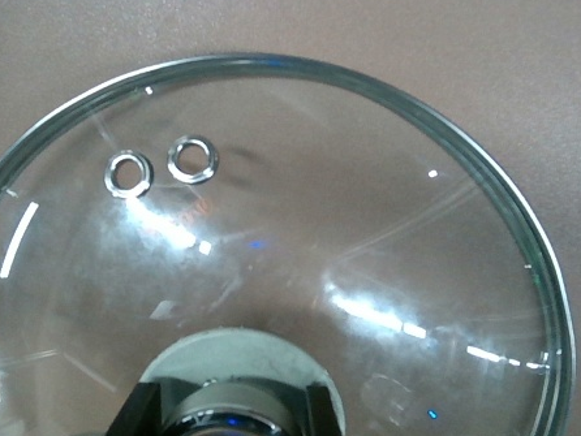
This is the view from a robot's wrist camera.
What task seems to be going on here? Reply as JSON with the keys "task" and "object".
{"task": "gripping or handling by the knob", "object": "clear glass lid"}
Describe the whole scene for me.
A clear round lid with a shiny metal rim fills most of the view, in front of a plain brownish surface. Two small metal rings are set in it, and bright lights reflect off the glass. At the bottom edge, dark gripper fingers sit on either side of a round metallic part on a pale grey disc.
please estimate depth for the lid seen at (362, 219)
about 193 mm
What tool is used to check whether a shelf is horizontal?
A spirit level
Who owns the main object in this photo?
The photo can't show that.
